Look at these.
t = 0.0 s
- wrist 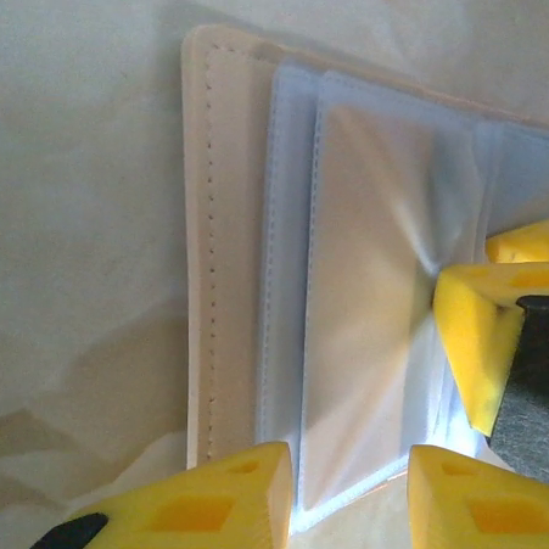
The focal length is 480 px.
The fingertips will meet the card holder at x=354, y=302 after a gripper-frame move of 1 mm right, 22 mm up and 27 mm forward.
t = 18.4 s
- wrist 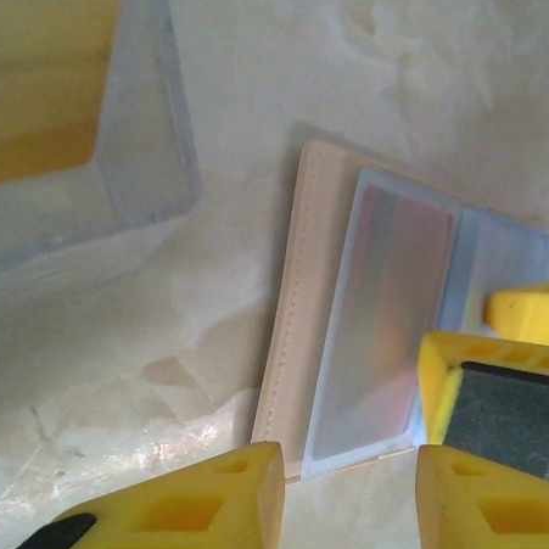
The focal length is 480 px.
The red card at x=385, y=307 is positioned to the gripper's right.
